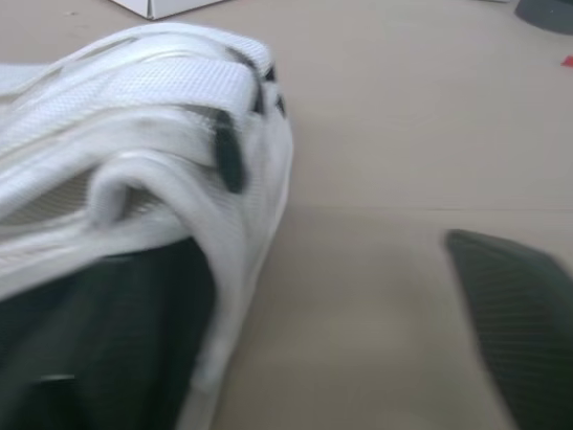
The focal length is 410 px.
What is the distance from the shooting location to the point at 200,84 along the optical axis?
0.090m

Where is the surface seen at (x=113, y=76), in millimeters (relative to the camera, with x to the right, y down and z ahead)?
(-41, -33, 99)

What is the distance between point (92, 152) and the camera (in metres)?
0.078

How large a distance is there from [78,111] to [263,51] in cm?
6.4

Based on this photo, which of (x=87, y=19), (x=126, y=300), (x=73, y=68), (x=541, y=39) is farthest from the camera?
(x=541, y=39)

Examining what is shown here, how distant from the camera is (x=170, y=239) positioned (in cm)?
7.5

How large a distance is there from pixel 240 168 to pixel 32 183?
3.9 centimetres

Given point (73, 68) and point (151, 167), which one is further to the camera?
point (73, 68)

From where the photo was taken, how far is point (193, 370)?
0.258 ft

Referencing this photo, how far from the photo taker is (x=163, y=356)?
73 millimetres

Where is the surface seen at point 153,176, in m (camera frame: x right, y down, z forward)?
(-0.023, -0.007, 0.071)

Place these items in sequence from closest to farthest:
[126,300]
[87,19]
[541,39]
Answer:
[126,300]
[87,19]
[541,39]

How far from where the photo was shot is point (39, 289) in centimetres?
6.9

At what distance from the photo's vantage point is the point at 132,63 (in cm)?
10.5

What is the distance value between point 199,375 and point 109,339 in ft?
0.082

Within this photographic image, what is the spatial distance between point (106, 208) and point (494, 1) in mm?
407

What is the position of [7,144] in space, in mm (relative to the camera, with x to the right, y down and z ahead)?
(-61, -15, 89)

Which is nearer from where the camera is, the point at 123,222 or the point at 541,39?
the point at 123,222

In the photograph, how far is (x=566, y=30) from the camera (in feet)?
1.085

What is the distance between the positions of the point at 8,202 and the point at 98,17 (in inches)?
8.13

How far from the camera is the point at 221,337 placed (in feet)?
0.268

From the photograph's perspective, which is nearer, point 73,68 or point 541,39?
point 73,68

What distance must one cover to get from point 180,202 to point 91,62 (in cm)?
7.4
